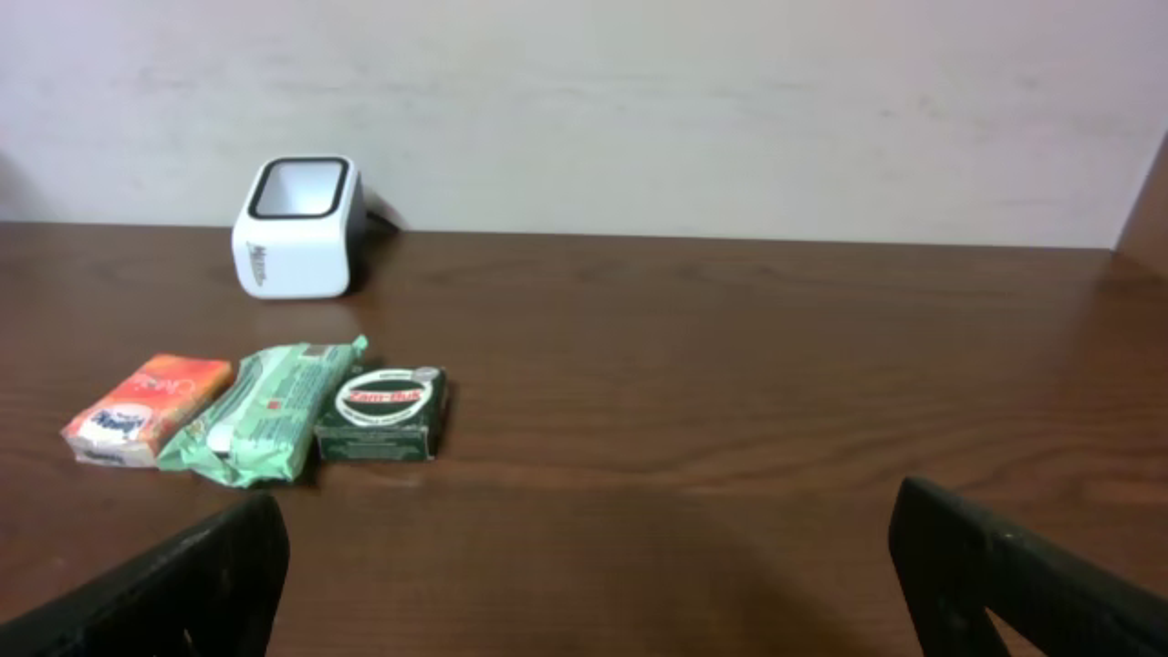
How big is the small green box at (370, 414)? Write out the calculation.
Physical span ≈ 6.4 cm
Edges: (323, 414), (442, 414)
Span in pixels = 442 - 323 = 119 px
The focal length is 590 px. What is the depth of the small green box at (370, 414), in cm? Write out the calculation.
Distance = focal length * physical span / span in pixels = 590 * 6.4 / 119 = 31.7 cm
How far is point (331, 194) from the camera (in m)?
0.495
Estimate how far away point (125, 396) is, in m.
0.330
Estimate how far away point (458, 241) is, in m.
0.594
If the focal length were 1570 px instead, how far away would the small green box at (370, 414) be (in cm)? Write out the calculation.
Distance = focal length * physical span / span in pixels = 1570 * 6.4 / 119 = 84.4 cm
